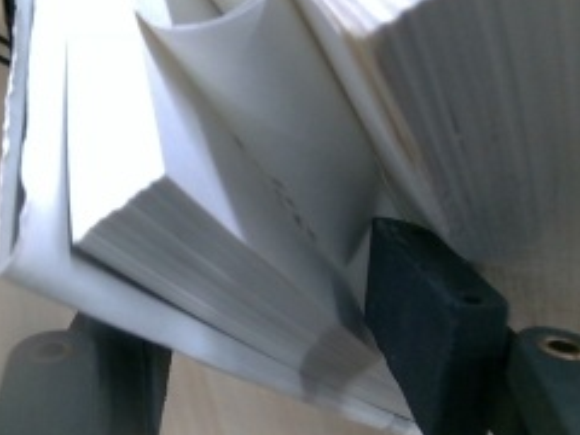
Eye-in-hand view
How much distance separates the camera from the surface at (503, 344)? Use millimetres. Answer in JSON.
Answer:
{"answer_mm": 74}
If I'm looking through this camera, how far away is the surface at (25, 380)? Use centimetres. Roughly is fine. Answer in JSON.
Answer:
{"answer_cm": 6}
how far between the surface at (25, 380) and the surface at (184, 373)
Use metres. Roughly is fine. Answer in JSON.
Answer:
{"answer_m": 0.16}
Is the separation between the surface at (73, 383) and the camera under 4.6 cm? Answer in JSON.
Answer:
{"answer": false}
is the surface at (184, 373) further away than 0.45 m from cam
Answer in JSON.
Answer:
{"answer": false}
